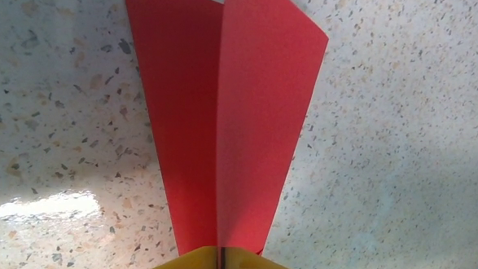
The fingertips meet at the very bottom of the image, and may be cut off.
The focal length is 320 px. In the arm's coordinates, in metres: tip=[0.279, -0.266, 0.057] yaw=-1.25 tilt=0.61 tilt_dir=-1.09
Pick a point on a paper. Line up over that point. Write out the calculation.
Paper: at (229, 70)
Spot straight below the gripper: (156, 196)
Offset right in the picture ≈ 0.027 m
Offset up in the picture ≈ 0.050 m
Picture right, in the arm's axes = (cos(yaw), sin(yaw)) = (cos(-1.25), sin(-1.25)) = (0.315, -0.949)
Picture up, in the arm's axes = (-sin(yaw), cos(yaw)) = (0.949, 0.315)
Move = offset right × picture right + offset up × picture up = 0.027 × (0.315, -0.949) + 0.050 × (0.949, 0.315) = (0.056, -0.010) m
Target = tip + move = (0.279, -0.266) + (0.056, -0.010) = (0.335, -0.276) m
Length of the move = √(0.056² + (-0.010)²) = 0.057 m
Lined up already (within 0.02 m)? 0.057 ≥ 0.02, so no
